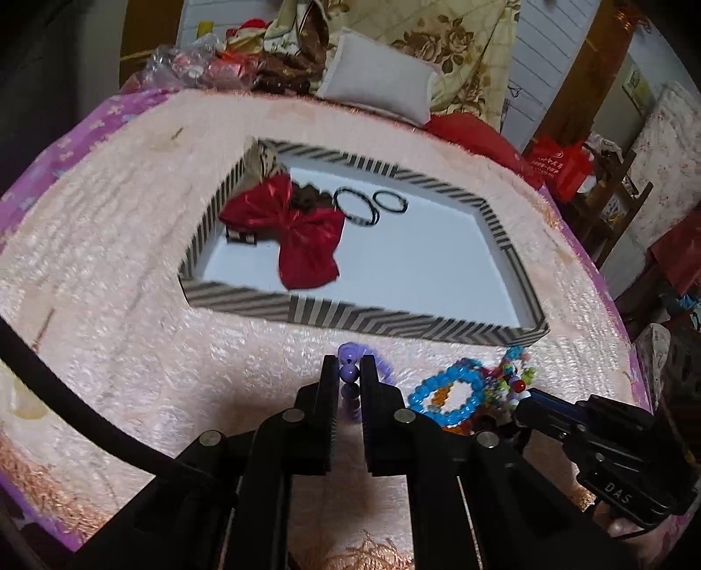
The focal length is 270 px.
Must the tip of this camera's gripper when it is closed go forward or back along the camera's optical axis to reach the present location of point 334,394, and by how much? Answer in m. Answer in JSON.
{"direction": "back", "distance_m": 0.038}

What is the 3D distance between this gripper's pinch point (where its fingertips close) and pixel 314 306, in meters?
0.053

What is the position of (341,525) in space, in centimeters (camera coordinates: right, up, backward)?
(-0.6, -13.9, -11.8)

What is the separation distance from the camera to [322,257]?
0.708ft

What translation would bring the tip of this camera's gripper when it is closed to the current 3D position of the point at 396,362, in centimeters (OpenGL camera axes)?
(3.5, -1.7, -6.8)

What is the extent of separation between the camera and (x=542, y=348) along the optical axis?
0.843ft

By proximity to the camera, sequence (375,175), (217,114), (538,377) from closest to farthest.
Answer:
(538,377), (375,175), (217,114)

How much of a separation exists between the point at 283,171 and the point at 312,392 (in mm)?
269

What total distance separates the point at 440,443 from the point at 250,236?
207mm

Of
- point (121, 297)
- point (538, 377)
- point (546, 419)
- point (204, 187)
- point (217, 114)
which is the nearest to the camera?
point (546, 419)

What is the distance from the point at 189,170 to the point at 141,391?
0.268 metres

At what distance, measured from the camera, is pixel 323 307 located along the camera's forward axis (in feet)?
0.561

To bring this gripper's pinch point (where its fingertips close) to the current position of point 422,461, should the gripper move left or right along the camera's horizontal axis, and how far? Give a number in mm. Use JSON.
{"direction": "right", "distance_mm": 19}

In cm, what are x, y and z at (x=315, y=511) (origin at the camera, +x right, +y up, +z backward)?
(-2.1, -12.9, -12.1)

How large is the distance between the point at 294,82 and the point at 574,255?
0.947m

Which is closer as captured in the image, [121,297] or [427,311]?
[121,297]

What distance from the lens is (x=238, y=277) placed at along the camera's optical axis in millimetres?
201

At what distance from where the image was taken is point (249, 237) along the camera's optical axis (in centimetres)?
21.5

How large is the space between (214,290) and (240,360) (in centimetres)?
4.9

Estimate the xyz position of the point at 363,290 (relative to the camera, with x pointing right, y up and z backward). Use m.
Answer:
(0.011, 0.003, -0.228)

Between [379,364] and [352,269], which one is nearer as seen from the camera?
[379,364]

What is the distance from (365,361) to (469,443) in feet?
0.194

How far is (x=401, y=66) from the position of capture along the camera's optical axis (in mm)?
720

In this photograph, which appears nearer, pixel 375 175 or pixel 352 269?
pixel 352 269

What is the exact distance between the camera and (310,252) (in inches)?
8.55

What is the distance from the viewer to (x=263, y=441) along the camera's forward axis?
66 millimetres

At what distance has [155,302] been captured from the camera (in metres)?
0.165
